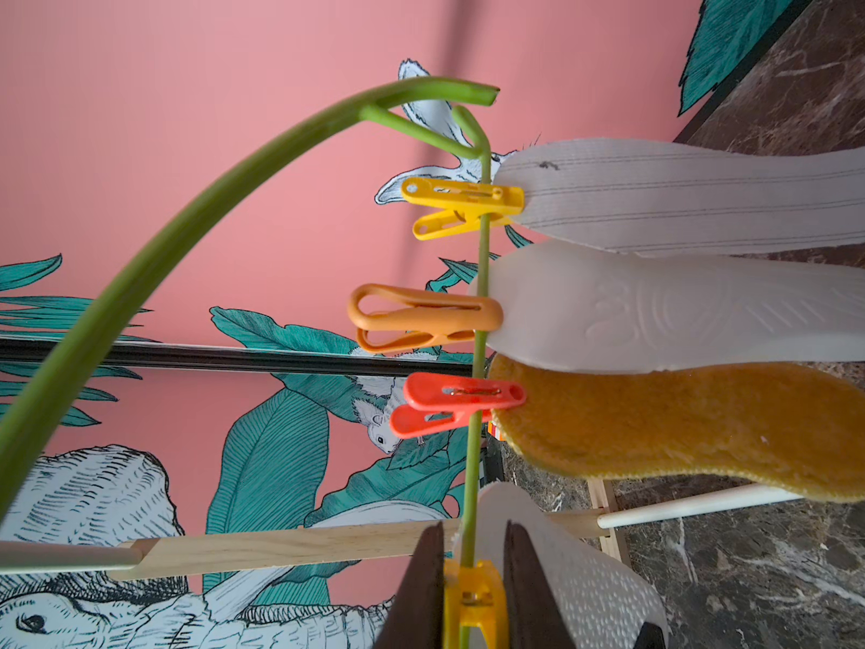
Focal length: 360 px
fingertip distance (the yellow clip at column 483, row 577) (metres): 0.008
